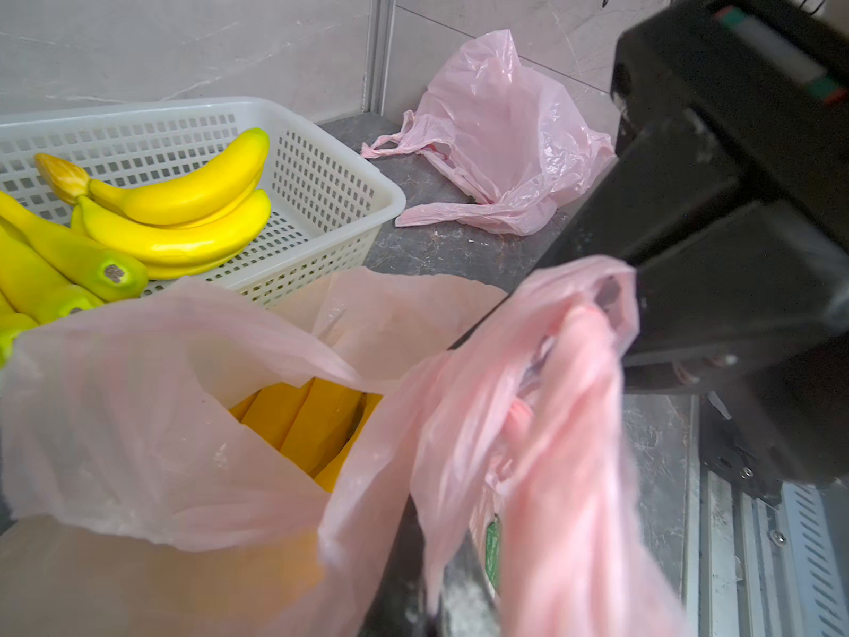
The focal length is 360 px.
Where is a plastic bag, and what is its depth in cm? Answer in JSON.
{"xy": [499, 129], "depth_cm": 58.8}
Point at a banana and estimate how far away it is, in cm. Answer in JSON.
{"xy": [163, 246], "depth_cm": 30.8}
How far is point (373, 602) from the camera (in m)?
0.06
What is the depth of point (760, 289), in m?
0.06
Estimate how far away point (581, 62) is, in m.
0.60
